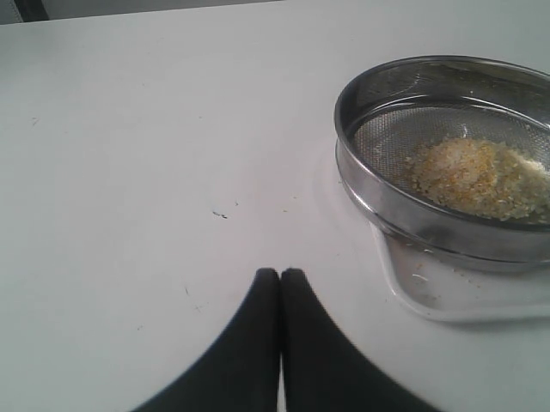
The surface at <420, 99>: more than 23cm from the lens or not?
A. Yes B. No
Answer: A. Yes
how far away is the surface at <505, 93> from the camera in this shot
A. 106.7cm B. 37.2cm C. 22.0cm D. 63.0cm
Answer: B. 37.2cm
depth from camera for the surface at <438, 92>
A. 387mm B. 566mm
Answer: A. 387mm
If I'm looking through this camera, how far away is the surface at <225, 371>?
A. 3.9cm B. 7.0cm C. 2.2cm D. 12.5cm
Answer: B. 7.0cm
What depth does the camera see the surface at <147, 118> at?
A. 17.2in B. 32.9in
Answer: A. 17.2in
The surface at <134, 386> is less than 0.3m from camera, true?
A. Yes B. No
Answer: A. Yes
